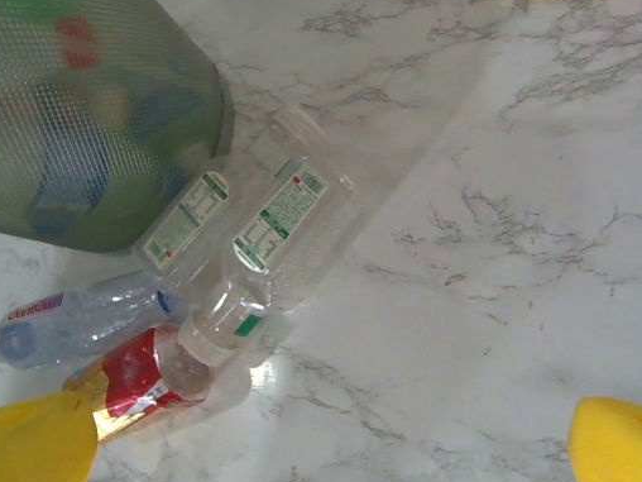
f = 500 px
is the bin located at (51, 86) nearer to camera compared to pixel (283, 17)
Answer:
Yes.
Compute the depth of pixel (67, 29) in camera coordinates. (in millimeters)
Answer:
Approximately 271 millimeters.
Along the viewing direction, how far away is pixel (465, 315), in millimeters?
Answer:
Around 318 millimeters.
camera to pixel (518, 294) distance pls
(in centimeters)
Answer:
30.9 centimeters.
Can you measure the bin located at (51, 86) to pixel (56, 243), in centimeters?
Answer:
Looks like 16.7 centimeters.
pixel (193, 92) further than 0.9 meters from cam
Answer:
No.
